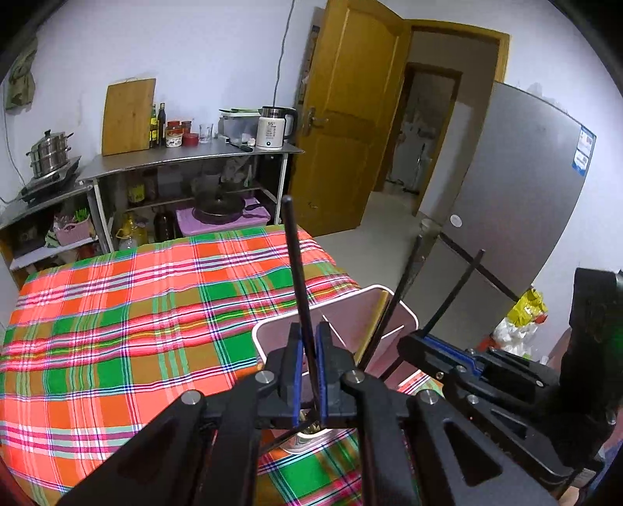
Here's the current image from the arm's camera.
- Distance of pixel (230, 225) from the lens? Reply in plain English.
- 1.23 meters or so.
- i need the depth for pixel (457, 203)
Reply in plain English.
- Maybe 0.84 meters.
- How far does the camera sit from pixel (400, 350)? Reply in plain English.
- Approximately 0.15 meters.
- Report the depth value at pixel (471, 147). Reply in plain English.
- Looks like 1.86 meters.
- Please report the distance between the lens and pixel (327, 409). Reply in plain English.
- Approximately 0.07 meters.
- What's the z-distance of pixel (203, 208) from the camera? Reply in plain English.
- Depth: 1.23 meters.
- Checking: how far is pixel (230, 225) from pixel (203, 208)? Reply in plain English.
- Just about 0.20 meters.
